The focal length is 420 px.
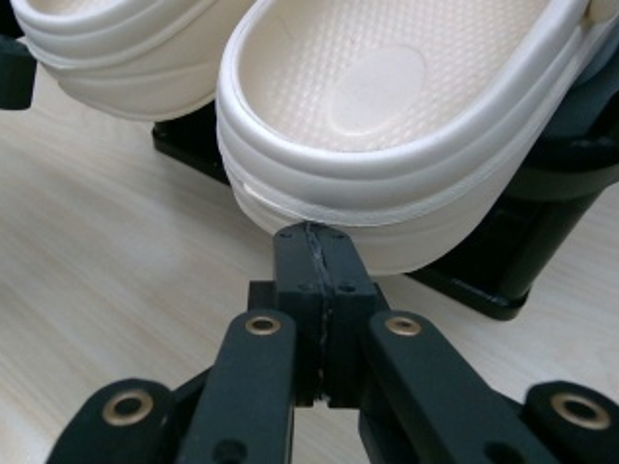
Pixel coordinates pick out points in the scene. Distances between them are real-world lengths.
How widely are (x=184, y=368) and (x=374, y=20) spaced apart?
174mm

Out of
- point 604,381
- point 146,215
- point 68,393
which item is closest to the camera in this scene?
point 68,393

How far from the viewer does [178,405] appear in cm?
6.0

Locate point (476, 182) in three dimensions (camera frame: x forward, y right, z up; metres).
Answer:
(0.103, 0.039, 0.012)

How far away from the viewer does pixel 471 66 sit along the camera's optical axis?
0.132 meters

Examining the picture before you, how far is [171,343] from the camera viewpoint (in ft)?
0.678

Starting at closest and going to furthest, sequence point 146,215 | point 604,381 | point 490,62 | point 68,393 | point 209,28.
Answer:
1. point 490,62
2. point 209,28
3. point 68,393
4. point 604,381
5. point 146,215

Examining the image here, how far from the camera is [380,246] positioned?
0.123 meters

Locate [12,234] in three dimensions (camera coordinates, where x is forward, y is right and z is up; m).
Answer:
(0.247, -0.186, -0.002)

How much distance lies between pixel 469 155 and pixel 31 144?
33.3cm

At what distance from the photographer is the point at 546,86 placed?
99 mm

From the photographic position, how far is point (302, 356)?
0.262 ft

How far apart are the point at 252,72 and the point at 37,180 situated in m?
0.224

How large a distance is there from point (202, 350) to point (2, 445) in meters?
0.093

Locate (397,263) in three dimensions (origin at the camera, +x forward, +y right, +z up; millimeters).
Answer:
(137, 28, -10)

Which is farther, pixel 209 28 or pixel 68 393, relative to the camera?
pixel 68 393

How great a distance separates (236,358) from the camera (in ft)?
0.205

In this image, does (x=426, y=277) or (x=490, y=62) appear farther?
(x=426, y=277)

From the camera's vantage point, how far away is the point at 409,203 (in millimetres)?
103

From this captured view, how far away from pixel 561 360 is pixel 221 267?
0.595 feet

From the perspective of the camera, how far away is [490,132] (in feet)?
0.311

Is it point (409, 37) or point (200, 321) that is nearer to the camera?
point (409, 37)

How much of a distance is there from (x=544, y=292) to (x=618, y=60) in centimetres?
12.6
